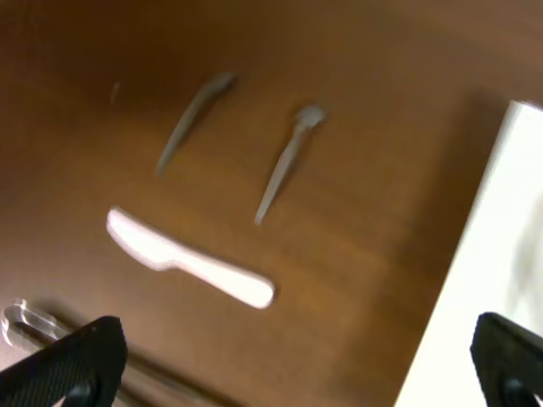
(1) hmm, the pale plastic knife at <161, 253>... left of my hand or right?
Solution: left
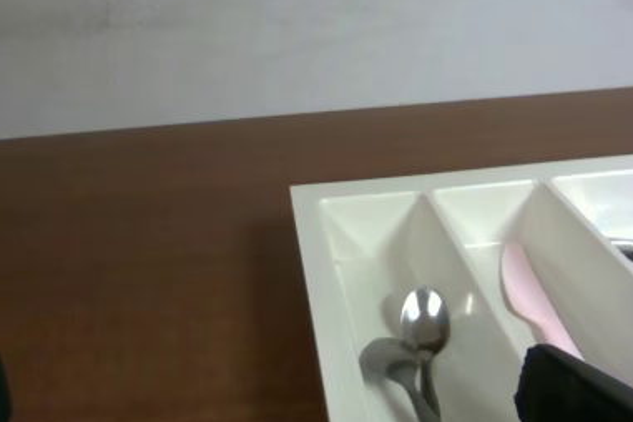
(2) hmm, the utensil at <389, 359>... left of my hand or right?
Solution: right
